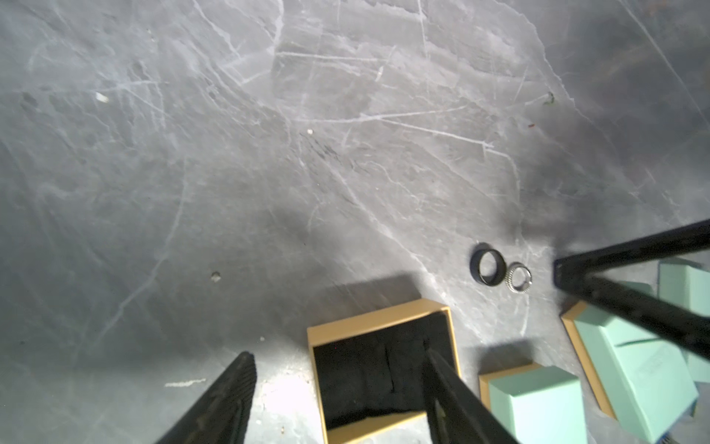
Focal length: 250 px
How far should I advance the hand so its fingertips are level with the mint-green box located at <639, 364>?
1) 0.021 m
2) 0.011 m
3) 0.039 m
3
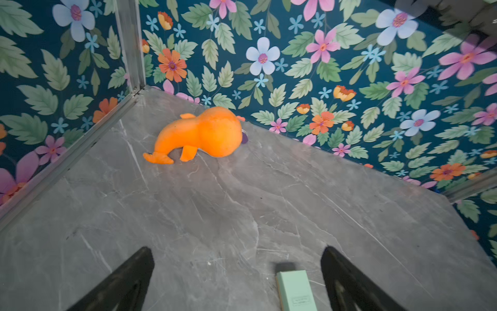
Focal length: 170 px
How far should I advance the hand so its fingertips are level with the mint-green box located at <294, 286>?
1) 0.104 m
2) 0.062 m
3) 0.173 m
1
